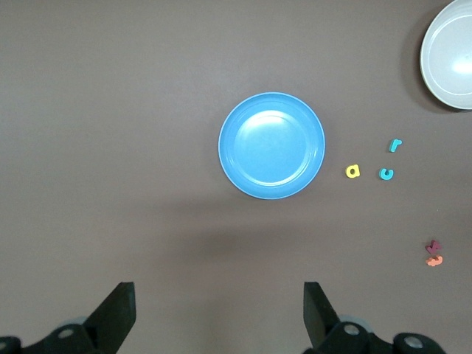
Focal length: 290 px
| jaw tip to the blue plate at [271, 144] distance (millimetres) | 408 |
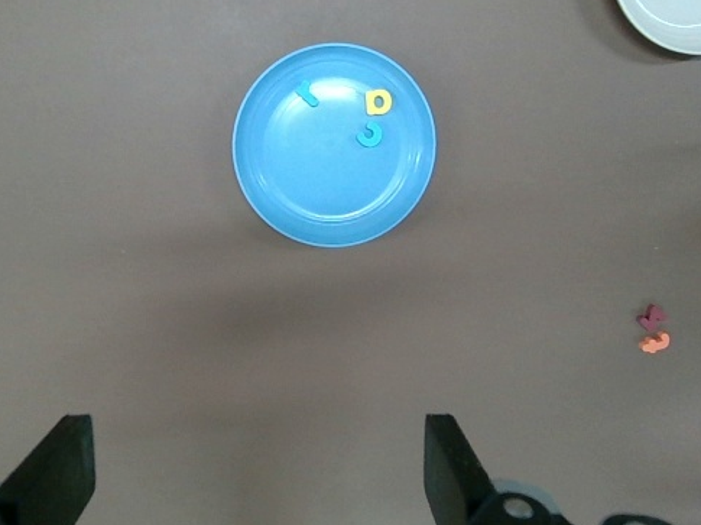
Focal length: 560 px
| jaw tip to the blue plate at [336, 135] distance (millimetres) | 421 |
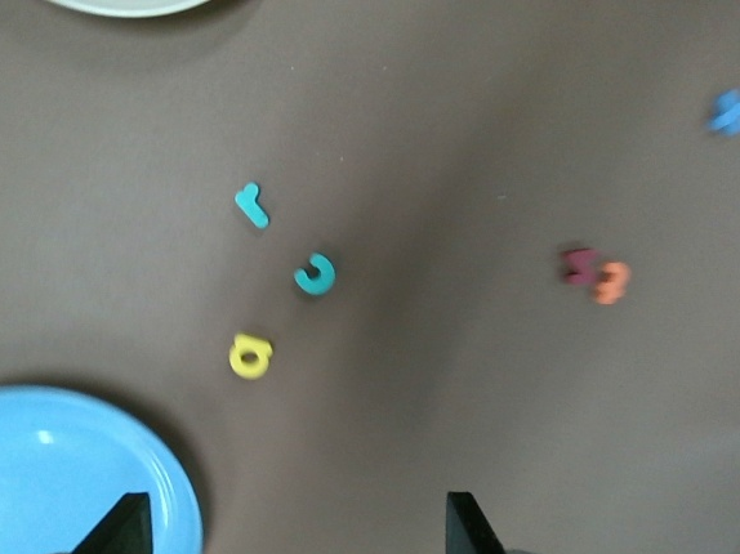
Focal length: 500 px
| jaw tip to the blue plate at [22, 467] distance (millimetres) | 230 |
